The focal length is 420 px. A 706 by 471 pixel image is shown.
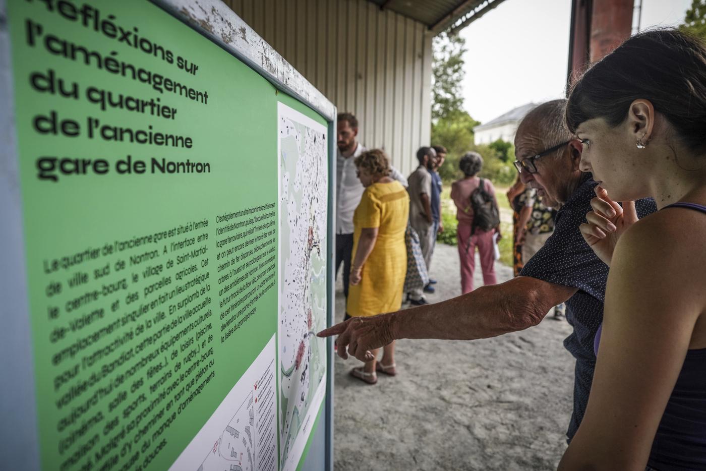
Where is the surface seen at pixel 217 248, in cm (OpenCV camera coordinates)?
(-21, 2, 64)

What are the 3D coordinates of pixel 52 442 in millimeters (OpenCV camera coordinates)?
(-263, 181, 368)

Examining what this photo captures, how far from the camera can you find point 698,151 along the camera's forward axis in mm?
804

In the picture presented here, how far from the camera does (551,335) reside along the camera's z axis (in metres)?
4.04

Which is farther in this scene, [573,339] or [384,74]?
[384,74]

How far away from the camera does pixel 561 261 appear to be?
119cm

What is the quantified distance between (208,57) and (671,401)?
44.7 inches

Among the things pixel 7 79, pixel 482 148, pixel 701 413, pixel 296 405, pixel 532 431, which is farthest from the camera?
pixel 482 148

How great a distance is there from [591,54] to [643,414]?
4070 mm

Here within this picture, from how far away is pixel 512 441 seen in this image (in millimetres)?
2486

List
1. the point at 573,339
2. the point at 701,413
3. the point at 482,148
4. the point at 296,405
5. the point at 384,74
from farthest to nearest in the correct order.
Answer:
the point at 482,148
the point at 384,74
the point at 573,339
the point at 296,405
the point at 701,413

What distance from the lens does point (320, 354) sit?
1484mm

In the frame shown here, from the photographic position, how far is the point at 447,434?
256cm

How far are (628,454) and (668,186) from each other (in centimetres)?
52

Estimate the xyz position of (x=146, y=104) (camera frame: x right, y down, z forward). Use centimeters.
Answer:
(-23, -14, 46)

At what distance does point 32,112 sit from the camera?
32cm

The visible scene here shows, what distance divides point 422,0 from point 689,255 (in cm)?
724

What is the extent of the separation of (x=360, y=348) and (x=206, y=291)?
671 mm

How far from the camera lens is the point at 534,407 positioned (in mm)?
2832

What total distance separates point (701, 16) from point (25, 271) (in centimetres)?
488

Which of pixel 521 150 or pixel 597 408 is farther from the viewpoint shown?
pixel 521 150

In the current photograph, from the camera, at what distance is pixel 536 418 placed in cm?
271

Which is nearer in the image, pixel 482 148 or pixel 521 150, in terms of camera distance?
pixel 521 150
